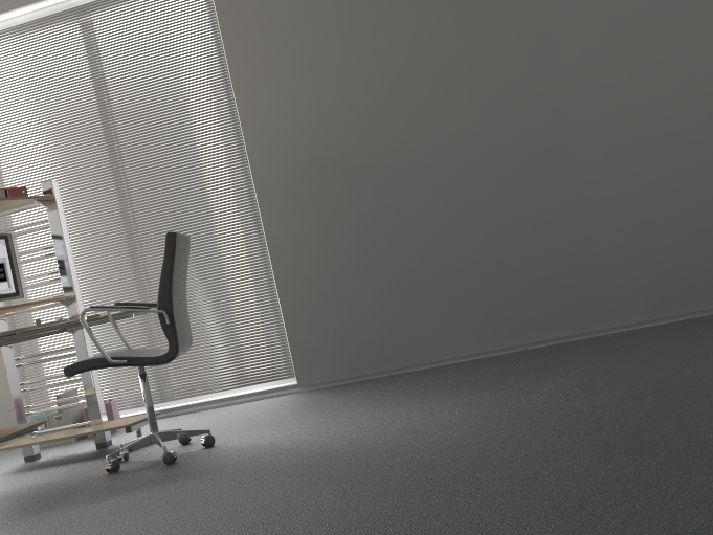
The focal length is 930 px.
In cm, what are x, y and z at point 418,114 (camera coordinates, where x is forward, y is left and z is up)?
(570, -38, 94)

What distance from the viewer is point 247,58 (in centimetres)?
589

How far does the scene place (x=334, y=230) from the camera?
230 inches

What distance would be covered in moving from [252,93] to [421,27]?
114 cm

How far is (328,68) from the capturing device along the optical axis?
19.0 feet

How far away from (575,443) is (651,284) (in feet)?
8.84

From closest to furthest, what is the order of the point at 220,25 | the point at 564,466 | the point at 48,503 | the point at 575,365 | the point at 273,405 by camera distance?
1. the point at 564,466
2. the point at 48,503
3. the point at 575,365
4. the point at 273,405
5. the point at 220,25

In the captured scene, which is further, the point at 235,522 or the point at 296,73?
the point at 296,73

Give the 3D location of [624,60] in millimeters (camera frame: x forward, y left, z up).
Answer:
(5460, -1557, 1208)

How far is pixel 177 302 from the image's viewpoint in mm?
4441

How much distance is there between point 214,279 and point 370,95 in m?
1.57

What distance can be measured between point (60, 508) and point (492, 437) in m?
1.77

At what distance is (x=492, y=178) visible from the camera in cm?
563

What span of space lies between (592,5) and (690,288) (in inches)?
68.4

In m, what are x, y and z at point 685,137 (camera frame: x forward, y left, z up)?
(5.42, -1.88, 0.75)

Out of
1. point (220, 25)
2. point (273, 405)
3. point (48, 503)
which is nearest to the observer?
point (48, 503)

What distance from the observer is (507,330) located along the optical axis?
565 cm

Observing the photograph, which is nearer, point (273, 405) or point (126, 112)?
point (273, 405)

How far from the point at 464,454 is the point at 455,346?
2.54m

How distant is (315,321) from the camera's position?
19.3ft

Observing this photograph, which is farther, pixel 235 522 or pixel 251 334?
pixel 251 334

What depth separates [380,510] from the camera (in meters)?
2.72

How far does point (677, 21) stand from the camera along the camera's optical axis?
539 centimetres
